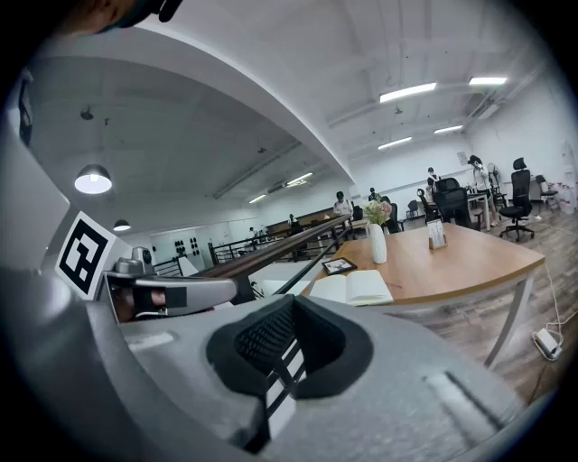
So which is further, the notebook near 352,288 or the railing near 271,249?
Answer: The railing, I'd say.
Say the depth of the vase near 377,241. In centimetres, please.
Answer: Around 61.8 centimetres.
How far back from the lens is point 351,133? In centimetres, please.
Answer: 363.6 centimetres, roughly.
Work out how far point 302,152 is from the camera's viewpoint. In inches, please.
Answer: 164.8 inches, roughly.
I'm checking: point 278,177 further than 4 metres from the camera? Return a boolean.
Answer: True
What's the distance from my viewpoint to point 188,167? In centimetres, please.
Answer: 324.6 centimetres or so.
